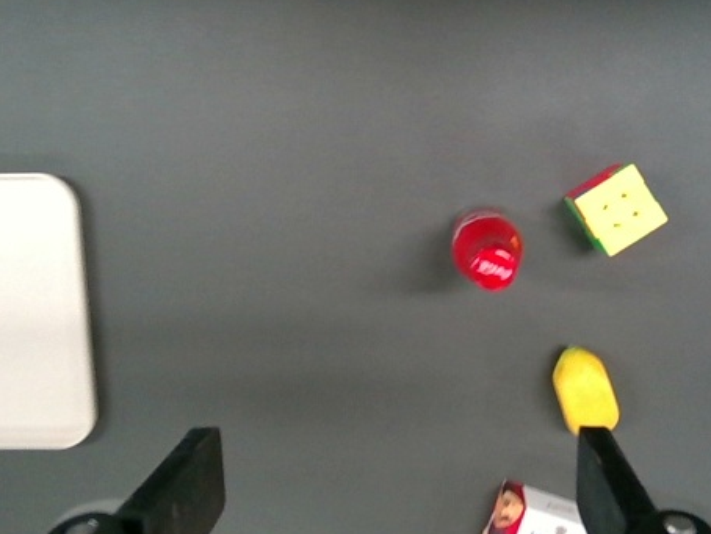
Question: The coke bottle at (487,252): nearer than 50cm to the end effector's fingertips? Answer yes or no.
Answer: Yes

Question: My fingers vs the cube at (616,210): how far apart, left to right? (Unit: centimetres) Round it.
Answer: right by 16

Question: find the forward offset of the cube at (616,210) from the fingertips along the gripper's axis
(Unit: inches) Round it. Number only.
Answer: 14

